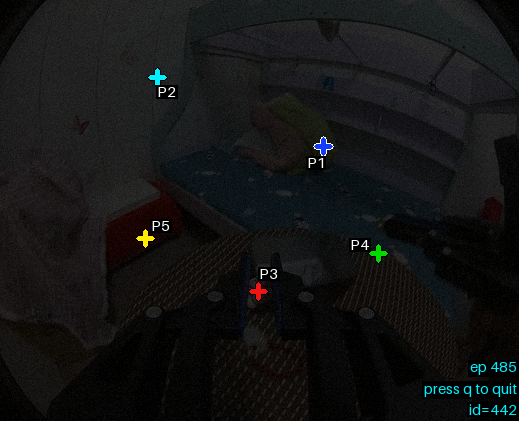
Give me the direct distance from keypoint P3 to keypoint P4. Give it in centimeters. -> 36.7 centimeters
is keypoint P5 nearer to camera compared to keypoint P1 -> yes
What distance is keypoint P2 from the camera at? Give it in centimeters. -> 98.1 centimeters
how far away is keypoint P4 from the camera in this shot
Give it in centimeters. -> 36.9 centimeters
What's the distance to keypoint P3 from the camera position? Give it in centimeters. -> 11.5 centimeters
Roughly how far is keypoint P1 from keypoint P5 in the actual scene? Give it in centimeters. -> 133.1 centimeters
